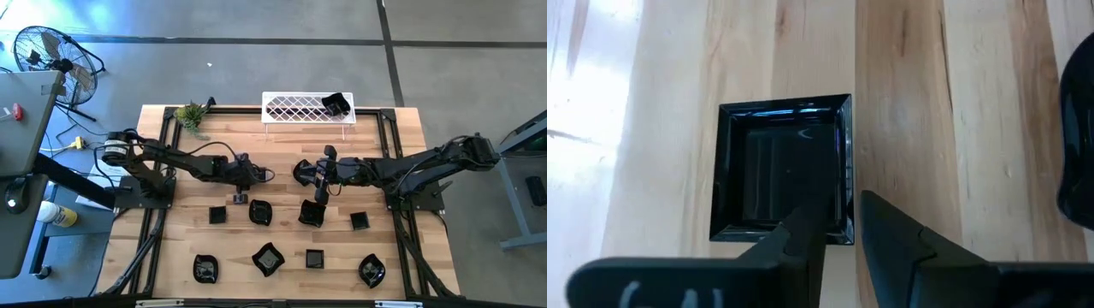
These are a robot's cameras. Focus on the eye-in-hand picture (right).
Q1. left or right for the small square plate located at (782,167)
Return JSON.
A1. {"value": "left"}

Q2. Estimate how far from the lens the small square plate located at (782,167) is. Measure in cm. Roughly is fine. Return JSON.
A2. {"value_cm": 12}

